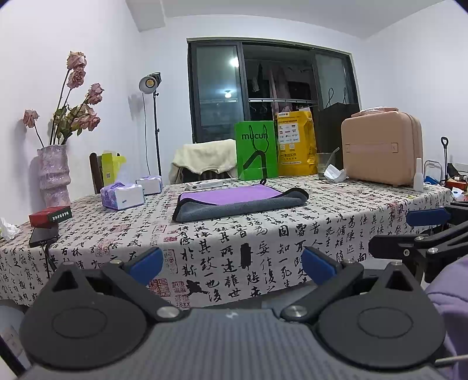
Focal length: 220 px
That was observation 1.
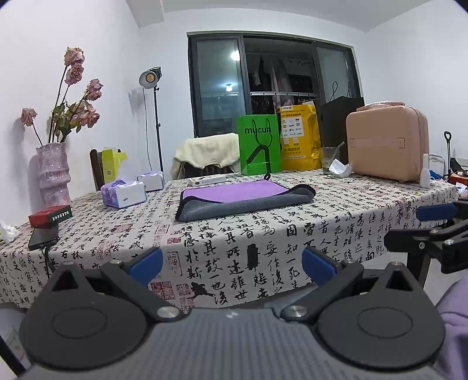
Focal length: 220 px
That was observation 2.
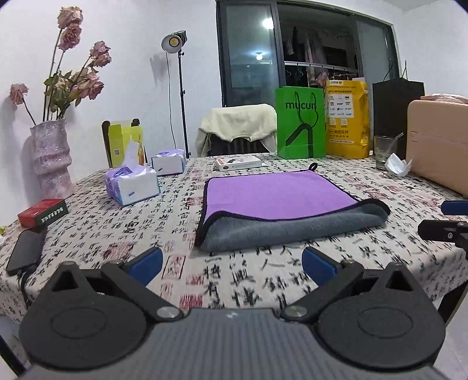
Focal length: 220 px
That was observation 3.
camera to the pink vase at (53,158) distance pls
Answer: 45.8 cm.
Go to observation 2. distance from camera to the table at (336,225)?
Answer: 34.6 cm.
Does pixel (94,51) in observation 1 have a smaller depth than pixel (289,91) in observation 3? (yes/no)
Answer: No.
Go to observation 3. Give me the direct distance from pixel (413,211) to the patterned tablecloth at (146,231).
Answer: 47.4 cm.
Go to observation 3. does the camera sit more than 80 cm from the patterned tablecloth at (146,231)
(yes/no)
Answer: No.
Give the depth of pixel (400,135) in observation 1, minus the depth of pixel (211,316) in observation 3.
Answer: 42.9 cm.
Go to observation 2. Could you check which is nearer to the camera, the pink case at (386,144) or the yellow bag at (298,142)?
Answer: The pink case.
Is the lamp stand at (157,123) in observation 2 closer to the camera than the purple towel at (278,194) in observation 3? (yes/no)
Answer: No.
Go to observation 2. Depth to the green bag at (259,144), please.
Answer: 94.8 cm.
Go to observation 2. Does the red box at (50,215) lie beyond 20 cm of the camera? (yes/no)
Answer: Yes.
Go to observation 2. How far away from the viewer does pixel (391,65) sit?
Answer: 221.7 cm.
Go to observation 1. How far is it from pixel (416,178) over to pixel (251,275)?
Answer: 55.3 cm.
